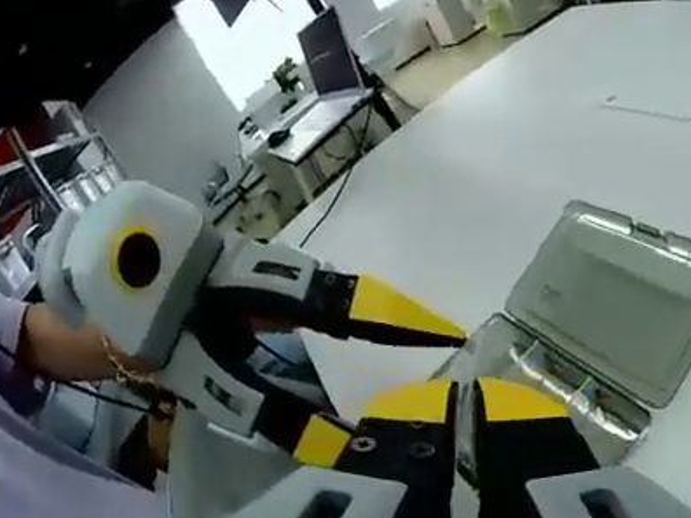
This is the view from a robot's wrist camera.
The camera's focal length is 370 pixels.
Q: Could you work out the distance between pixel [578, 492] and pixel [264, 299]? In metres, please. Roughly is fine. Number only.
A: 0.15
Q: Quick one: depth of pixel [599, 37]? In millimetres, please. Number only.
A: 591
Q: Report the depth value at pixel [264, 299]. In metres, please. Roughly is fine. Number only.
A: 0.17
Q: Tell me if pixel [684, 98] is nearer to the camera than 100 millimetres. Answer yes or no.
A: no
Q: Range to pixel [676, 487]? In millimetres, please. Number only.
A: 135
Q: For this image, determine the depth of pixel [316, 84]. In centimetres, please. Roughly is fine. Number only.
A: 109
